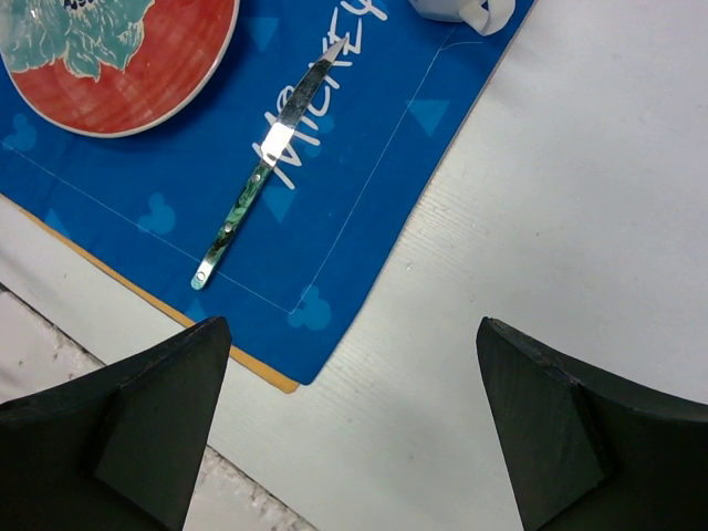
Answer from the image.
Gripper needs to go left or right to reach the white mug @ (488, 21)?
Right.
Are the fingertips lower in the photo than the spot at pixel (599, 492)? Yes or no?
No.
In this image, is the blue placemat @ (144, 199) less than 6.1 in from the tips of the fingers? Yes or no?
No.
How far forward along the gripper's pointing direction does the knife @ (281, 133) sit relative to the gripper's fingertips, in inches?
Roughly 8.9 in.
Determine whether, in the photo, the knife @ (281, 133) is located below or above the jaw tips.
Above.
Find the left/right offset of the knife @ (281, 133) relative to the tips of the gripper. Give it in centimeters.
Left: 5.7 cm.
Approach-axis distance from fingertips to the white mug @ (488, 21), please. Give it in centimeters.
Roughly 18.9 cm.
